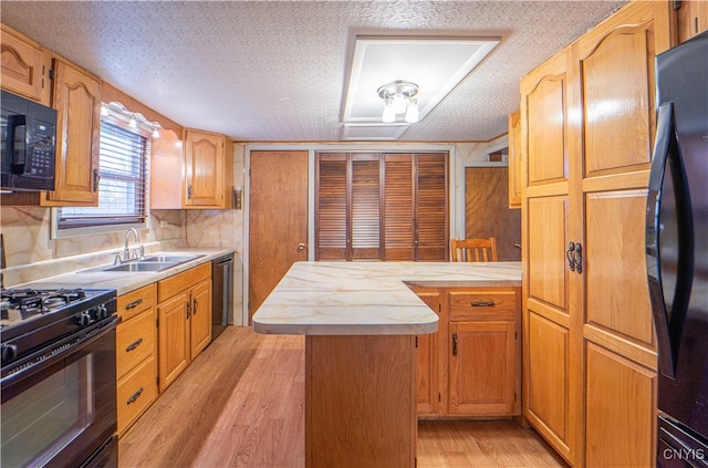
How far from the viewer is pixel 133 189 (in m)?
3.21

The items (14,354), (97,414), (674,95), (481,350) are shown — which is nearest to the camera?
(674,95)

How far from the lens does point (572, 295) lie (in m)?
1.62

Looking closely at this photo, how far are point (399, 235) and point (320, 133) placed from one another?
148cm

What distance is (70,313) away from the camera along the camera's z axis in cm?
144

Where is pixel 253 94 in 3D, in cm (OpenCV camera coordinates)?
(-72, -101, 252)

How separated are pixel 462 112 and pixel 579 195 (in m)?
1.62

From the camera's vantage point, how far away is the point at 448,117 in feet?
10.2

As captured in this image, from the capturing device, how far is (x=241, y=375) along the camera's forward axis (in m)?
2.81

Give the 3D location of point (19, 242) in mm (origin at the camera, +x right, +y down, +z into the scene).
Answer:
(-1946, 51, 2027)

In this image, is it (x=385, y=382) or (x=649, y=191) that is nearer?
(x=649, y=191)

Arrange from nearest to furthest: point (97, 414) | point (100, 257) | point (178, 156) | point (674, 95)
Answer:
point (674, 95) → point (97, 414) → point (100, 257) → point (178, 156)

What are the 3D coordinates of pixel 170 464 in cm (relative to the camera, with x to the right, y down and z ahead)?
(-95, 120, 181)

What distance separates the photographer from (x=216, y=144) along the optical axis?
3.73 meters

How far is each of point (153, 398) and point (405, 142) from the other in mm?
3406

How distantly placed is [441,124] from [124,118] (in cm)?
279

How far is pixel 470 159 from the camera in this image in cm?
409

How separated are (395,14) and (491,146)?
284 centimetres

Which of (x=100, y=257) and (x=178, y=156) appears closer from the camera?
(x=100, y=257)

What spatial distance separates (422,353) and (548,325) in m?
0.69

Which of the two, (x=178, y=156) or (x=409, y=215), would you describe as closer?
(x=178, y=156)

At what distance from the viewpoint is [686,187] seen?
886mm

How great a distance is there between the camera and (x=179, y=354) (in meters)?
2.70
